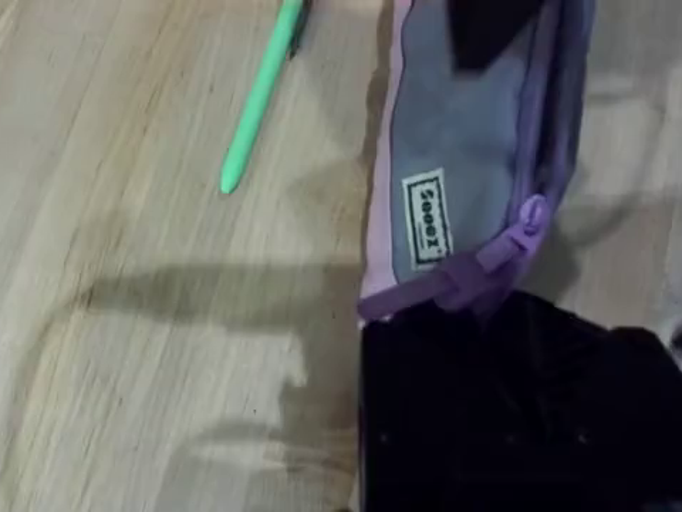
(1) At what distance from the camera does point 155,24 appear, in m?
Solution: 0.267m
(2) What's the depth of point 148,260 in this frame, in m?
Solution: 0.250m
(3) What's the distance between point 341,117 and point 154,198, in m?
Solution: 0.103m
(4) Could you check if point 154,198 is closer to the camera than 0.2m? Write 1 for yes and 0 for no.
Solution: 0
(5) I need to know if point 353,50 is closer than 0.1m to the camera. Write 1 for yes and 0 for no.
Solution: 0
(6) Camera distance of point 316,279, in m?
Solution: 0.258m
